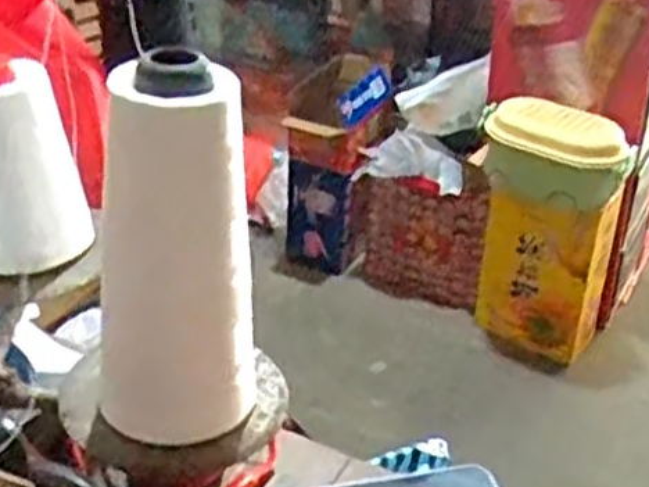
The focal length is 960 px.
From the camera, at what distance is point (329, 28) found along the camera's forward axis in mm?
2190

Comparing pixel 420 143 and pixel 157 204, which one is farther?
pixel 420 143

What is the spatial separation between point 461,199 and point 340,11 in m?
0.60

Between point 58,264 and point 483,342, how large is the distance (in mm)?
1383

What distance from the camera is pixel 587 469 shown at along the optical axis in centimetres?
147.1

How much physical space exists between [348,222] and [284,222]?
0.18 metres

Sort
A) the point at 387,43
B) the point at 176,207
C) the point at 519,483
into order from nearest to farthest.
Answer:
the point at 176,207
the point at 519,483
the point at 387,43

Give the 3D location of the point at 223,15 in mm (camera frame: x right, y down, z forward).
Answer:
(-201, -455, 1922)

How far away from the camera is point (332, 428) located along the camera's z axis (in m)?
1.64

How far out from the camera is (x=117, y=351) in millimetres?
438

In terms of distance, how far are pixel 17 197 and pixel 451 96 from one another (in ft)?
4.08

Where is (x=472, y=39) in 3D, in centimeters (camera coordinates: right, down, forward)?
(29.6, -40.9, 190.7)

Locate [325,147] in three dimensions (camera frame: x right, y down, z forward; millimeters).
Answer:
(1, -187, 1874)

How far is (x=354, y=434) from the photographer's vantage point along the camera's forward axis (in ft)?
5.36

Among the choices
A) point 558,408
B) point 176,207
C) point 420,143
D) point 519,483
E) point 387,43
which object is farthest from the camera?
point 387,43

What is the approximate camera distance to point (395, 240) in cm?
193.0

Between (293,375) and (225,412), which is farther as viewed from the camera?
(293,375)

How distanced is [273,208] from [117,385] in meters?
1.67

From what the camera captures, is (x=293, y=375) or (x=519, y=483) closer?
(x=519, y=483)

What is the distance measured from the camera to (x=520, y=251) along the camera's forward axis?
172.6 centimetres

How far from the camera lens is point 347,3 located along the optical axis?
83.13 inches

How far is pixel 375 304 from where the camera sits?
182.8 centimetres

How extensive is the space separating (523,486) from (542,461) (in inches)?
2.00
